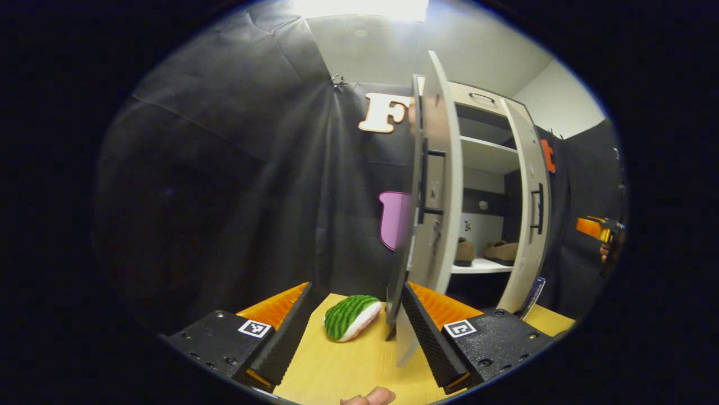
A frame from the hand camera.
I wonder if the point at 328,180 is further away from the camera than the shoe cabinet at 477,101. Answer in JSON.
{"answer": true}
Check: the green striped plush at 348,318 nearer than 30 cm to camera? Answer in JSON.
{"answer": false}
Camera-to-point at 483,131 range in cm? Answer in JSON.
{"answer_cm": 58.3}
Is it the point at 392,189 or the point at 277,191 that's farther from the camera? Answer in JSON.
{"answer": "point at 392,189"}
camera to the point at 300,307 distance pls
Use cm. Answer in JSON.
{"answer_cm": 10.1}
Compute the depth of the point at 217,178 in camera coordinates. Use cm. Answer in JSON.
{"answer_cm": 28.9}
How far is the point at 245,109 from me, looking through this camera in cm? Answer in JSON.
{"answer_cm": 31.7}
